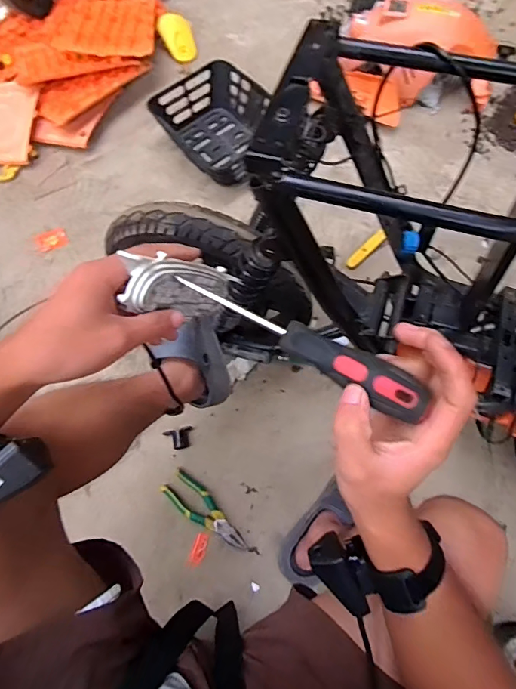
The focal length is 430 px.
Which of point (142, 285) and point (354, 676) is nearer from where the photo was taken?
point (142, 285)

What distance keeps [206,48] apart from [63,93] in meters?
0.491

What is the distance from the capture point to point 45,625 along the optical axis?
1.234ft

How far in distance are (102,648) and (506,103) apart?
1.529m

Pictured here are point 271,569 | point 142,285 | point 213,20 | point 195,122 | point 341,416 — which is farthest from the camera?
point 213,20

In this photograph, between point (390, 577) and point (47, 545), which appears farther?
point (47, 545)

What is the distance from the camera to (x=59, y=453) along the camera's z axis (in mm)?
432

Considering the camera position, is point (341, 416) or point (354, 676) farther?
point (354, 676)

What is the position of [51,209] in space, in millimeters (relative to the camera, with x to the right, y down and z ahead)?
(-545, -355, 1138)

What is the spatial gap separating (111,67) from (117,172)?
12.17 inches

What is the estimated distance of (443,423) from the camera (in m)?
0.263

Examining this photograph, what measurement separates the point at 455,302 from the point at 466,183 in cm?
64.4

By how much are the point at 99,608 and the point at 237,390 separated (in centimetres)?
56.3

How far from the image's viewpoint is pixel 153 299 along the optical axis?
12.91 inches

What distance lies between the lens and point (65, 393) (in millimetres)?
451

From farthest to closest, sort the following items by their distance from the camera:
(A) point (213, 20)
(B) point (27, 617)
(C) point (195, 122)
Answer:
1. (A) point (213, 20)
2. (C) point (195, 122)
3. (B) point (27, 617)

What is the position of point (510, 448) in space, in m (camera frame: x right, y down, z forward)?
(0.513, 0.211, 0.877)

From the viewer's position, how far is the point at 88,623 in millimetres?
397

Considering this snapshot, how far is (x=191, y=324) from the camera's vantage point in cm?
65.3

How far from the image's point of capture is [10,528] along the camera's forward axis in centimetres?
34.2

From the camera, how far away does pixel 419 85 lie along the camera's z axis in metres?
1.176

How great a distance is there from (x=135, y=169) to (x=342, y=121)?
0.839 m

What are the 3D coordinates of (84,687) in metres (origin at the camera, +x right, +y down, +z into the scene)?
(-0.157, 0.310, 0.390)
